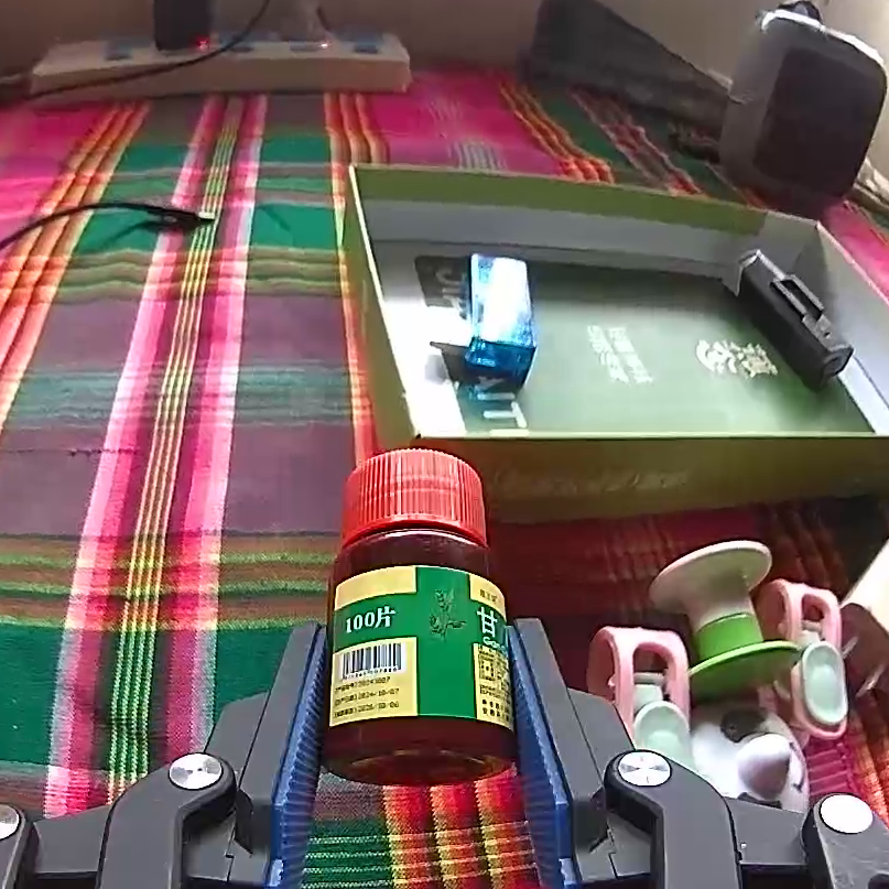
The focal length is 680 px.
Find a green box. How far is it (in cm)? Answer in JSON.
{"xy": [686, 479], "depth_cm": 18.4}
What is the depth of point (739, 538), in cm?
19.7
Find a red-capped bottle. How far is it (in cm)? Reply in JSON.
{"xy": [422, 630], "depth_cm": 10.0}
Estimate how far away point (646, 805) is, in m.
0.071
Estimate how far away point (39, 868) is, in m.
0.062
